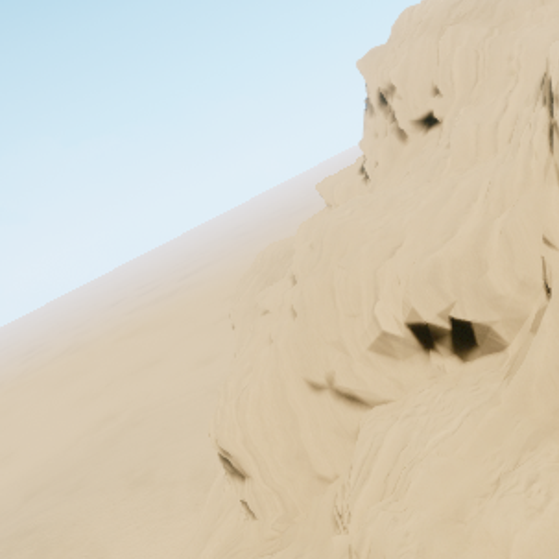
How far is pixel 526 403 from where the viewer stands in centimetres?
1682

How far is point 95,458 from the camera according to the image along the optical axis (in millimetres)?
80673

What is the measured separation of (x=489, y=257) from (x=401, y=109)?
13850mm

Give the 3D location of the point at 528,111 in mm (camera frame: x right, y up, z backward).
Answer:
(8826, 5960, -19351)

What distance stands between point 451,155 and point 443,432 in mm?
11498

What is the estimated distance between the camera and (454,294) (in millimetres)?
18312

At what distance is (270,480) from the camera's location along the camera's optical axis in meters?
24.8

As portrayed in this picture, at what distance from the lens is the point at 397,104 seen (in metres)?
29.3

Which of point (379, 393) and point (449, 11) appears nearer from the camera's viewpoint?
point (379, 393)

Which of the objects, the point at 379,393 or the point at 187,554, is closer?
the point at 379,393

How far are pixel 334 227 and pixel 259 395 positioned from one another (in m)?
7.32

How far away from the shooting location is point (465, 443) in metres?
16.9

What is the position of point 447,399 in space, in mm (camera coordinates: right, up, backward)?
(5546, -3913, -18730)

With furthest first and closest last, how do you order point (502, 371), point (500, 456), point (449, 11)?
point (449, 11), point (502, 371), point (500, 456)

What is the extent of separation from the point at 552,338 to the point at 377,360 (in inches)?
247

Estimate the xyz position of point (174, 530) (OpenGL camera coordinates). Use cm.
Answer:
(-753, -1947, -4975)

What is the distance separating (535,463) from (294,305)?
10.8 metres

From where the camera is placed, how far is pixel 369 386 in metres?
21.1

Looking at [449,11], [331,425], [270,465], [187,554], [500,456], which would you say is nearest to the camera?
[500,456]

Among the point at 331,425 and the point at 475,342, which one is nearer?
the point at 475,342

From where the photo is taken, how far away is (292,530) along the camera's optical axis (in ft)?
77.1

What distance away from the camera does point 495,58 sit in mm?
23719

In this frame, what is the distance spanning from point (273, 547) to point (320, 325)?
981cm
